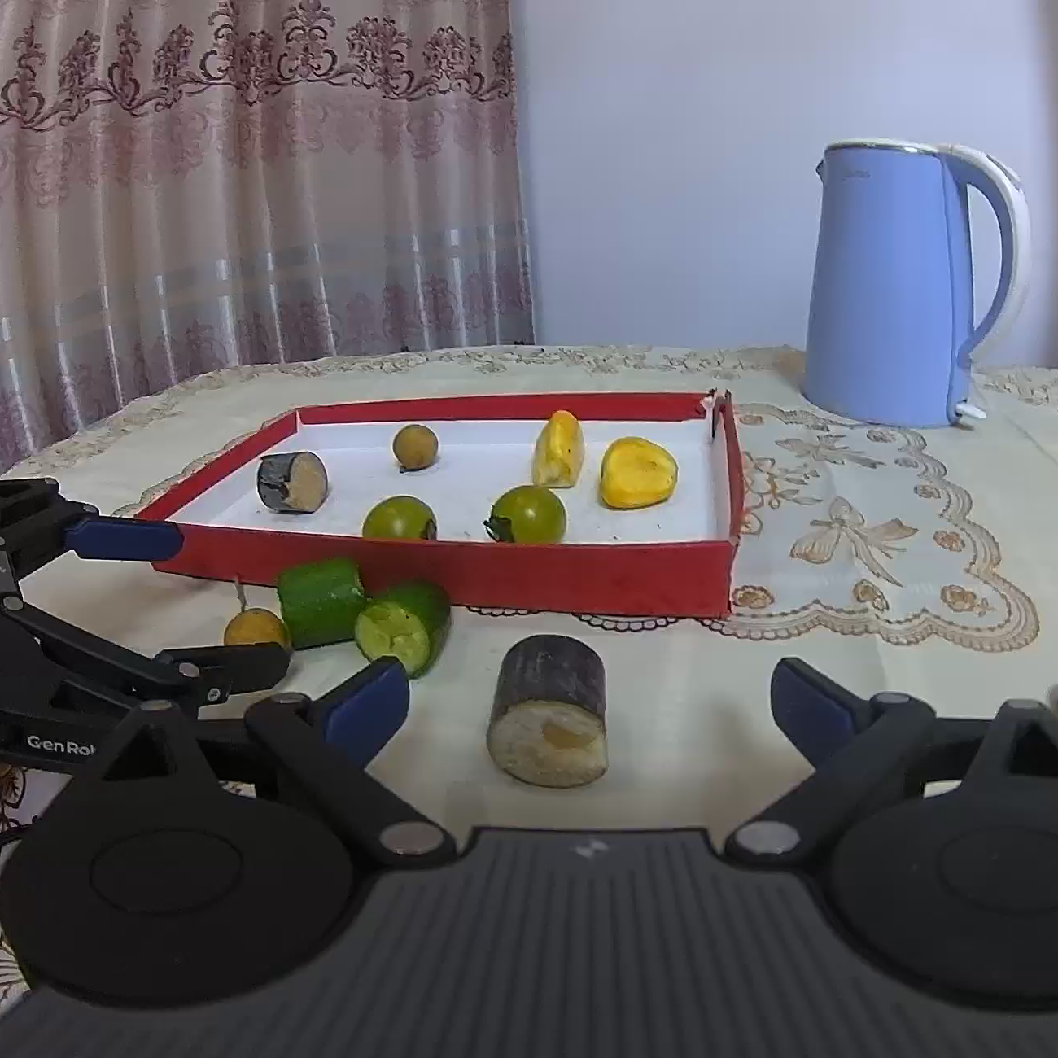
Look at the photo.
If you tore the picture into two strips with a vertical tear separating the blue kettle from the yellow pepper-like fruit seen at (637, 475), which strip would the blue kettle be on, the left or right strip?
right

Could the gripper sweep through the whole left half of the photo and hit the blue kettle?
no

